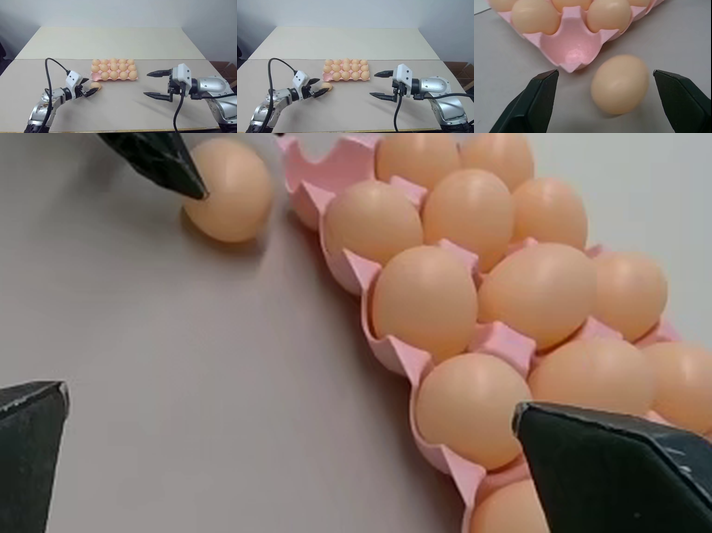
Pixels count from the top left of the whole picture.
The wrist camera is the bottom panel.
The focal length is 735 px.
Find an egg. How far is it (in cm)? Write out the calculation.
Pixel: (228, 187)
Edges: (221, 243), (239, 142)
Size in the image = √((239 - 221)² + (243 - 142)²) = 103 px
Real size ≈ 4.5 cm
Distance from the camera = focal length × real size / size in the image = 735 × 4.5 / 103 = 32.1 cm
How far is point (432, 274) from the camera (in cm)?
26.5
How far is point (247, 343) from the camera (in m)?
0.288
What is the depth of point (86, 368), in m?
0.260
